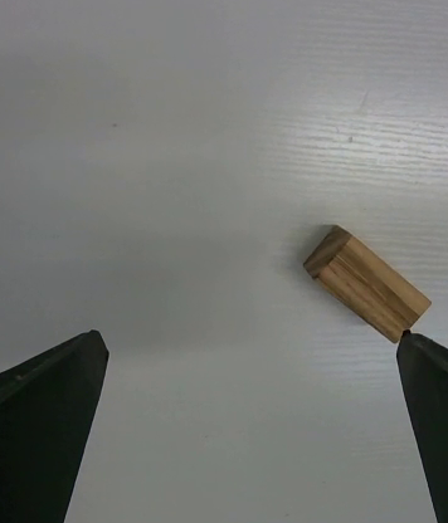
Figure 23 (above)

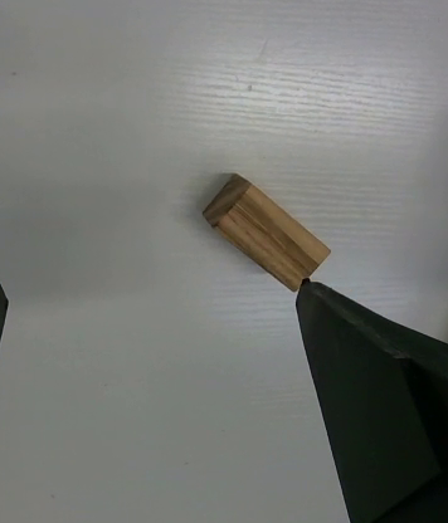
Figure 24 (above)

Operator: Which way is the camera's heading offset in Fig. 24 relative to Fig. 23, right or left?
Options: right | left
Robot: right
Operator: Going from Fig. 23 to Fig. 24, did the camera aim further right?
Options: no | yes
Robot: yes
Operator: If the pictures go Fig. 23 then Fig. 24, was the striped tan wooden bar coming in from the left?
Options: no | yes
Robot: no
